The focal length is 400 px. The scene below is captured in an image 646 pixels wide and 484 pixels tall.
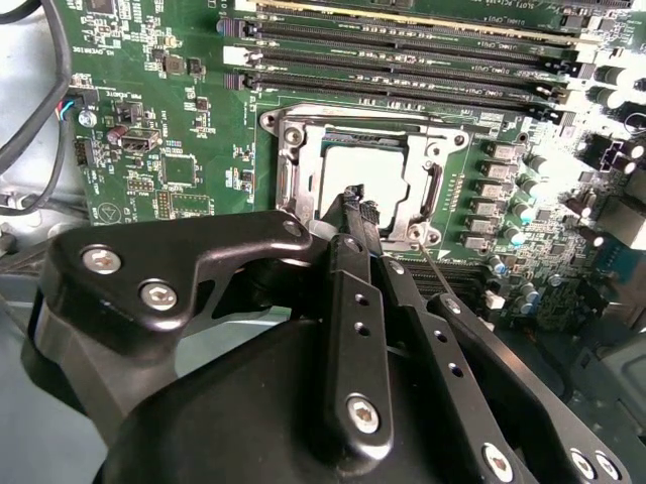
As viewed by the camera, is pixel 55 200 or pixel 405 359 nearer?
pixel 405 359

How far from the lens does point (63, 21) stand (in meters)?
0.171

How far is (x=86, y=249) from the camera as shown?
7.3 cm

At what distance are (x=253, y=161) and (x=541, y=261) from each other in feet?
0.578

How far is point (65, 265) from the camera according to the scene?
0.069 metres

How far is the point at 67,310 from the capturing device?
0.069 metres

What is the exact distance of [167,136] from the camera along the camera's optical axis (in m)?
0.196

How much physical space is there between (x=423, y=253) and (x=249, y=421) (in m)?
0.182

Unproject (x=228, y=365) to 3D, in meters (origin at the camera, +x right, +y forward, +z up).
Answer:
(-0.017, 0.072, -0.023)

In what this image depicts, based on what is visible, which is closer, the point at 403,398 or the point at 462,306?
the point at 403,398

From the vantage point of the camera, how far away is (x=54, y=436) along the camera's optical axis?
0.558 feet

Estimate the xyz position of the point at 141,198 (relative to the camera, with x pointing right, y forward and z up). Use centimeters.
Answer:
(-9.6, 21.2, 2.2)

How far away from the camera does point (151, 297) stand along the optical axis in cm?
7.1

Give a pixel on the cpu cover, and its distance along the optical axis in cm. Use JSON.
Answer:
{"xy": [429, 193], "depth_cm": 20.8}

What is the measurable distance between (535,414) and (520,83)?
0.153m

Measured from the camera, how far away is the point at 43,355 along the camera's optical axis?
0.076 metres

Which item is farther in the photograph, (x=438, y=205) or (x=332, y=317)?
(x=438, y=205)

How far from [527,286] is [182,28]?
232 millimetres

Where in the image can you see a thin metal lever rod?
(445,285)
